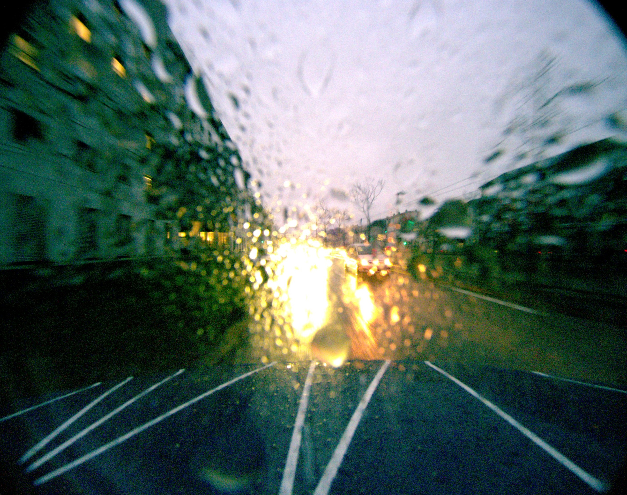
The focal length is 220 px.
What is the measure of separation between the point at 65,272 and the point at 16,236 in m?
2.10

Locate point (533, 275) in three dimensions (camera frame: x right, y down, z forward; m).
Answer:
(6.47, 0.76, 6.50)

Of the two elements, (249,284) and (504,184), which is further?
(504,184)

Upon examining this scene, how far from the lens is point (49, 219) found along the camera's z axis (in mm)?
10251

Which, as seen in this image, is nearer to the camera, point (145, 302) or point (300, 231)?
point (145, 302)

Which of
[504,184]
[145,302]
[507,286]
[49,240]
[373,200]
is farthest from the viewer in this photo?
[504,184]

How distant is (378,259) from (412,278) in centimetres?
197

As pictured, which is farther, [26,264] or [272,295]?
[26,264]

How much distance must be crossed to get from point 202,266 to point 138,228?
24.2ft

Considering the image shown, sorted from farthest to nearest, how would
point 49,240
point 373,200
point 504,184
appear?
point 504,184 → point 373,200 → point 49,240

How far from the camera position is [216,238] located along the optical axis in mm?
36657

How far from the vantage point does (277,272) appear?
13761 mm

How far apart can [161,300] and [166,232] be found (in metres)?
18.6

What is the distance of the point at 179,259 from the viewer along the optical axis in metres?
18.0

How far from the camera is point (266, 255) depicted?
14936 millimetres

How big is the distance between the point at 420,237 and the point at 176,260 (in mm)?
77974

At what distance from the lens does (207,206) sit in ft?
24.2

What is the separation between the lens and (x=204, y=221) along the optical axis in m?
7.36

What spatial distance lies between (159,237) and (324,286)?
1707 cm

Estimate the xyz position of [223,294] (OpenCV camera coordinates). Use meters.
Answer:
(-2.84, 1.37, 6.83)

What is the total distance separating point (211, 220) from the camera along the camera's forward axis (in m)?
7.44

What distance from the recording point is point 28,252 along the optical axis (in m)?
9.61

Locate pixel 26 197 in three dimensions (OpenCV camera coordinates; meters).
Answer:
(-12.26, -2.25, 9.36)
